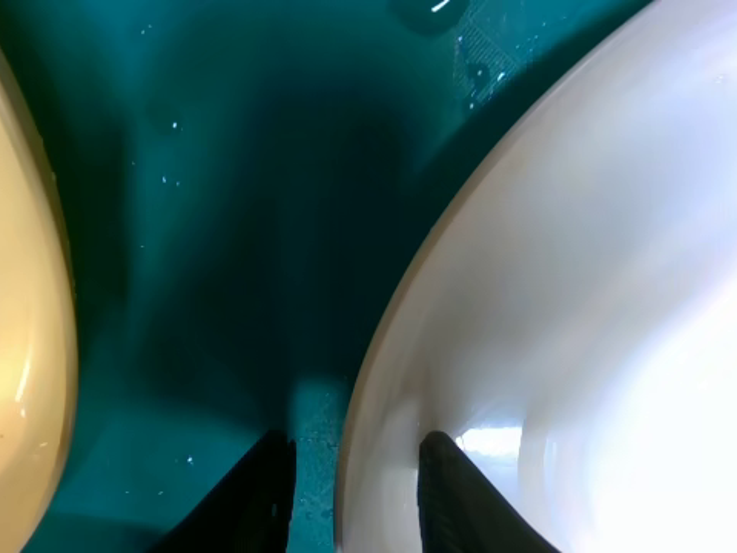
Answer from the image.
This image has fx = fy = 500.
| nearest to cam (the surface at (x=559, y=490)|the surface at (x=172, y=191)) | The surface at (x=172, y=191) |
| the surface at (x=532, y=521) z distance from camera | 11.0 centimeters |
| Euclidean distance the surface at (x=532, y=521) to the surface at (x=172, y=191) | 10.2 centimeters |
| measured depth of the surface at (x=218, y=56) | 7.9 centimeters |
